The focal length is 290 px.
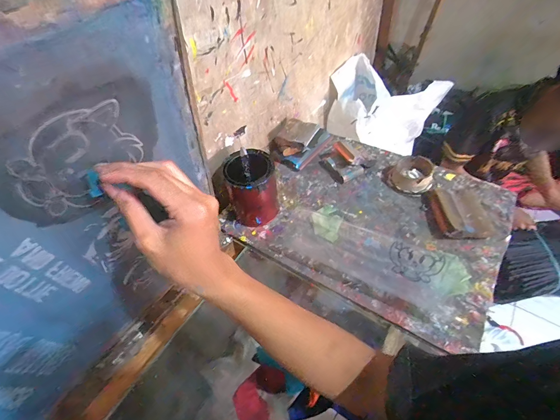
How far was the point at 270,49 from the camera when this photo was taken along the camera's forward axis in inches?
24.47

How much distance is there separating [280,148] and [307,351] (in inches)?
20.78

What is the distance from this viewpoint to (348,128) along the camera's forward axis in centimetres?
92.2

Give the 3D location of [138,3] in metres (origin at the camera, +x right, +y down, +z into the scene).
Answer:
(-0.104, -0.151, 0.210)

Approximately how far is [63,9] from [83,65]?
3.5 centimetres

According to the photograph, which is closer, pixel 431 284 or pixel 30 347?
pixel 30 347

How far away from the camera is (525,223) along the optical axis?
1056 mm

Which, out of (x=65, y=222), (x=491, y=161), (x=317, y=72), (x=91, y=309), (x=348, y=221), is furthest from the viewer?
(x=491, y=161)

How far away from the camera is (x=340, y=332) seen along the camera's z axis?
0.357 m

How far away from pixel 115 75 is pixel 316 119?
2.483 ft

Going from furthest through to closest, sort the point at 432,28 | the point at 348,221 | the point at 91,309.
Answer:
1. the point at 432,28
2. the point at 348,221
3. the point at 91,309

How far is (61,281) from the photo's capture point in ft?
0.946

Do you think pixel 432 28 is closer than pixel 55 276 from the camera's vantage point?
No

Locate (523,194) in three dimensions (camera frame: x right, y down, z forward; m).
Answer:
(1.030, -0.067, 1.214)

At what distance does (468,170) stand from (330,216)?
78.5cm

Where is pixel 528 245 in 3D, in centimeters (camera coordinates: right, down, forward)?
(90.0, 12.8, 103.9)

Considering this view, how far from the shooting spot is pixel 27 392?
330 millimetres

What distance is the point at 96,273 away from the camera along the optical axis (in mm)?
328

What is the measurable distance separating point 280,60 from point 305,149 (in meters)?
0.211

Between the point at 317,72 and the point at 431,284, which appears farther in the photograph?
the point at 317,72

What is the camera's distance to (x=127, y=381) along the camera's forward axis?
0.504 m

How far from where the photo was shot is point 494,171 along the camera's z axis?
1.118 m

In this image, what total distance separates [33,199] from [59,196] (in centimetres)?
1.9
